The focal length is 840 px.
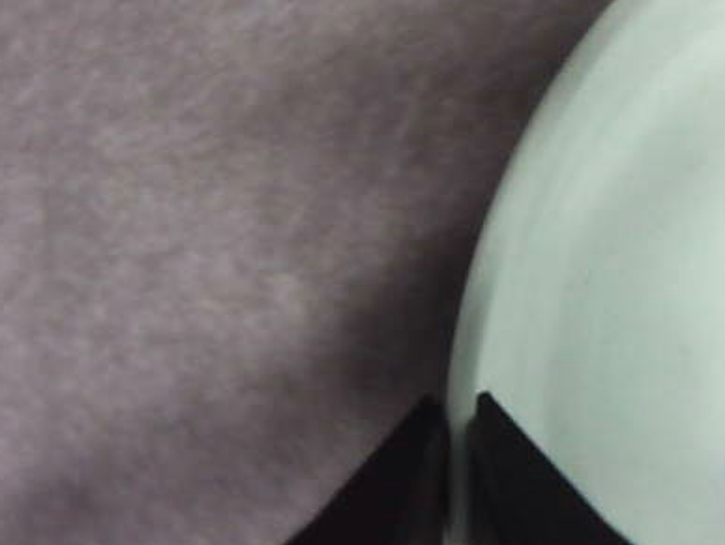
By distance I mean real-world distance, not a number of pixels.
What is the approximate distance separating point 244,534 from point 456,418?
5.4 centimetres

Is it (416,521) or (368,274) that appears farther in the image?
(368,274)

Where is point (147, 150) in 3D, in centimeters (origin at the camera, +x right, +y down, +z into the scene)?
(-3.5, -2.0, 14.5)

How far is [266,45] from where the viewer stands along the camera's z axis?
0.478 ft

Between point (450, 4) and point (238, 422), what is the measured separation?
0.273ft

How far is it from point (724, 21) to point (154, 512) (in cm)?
12.9

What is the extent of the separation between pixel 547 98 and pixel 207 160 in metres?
0.058

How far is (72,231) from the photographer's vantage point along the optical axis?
0.473 ft

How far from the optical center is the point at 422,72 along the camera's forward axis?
151 millimetres

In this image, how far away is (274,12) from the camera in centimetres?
14.5

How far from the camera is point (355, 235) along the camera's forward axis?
152 millimetres

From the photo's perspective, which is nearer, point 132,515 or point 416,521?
point 416,521

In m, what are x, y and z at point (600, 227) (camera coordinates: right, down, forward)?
(0.040, -0.008, 0.140)

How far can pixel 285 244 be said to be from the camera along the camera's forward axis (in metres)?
0.150

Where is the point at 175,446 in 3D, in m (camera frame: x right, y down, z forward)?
(-0.032, 0.030, 0.151)

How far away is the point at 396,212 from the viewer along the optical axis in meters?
0.153

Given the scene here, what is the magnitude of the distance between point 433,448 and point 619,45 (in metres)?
0.069

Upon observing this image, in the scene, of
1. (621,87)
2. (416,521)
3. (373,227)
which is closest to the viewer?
(416,521)

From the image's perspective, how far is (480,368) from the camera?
12.4cm

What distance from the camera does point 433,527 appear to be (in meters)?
0.101

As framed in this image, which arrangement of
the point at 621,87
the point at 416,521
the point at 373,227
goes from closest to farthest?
the point at 416,521 < the point at 621,87 < the point at 373,227
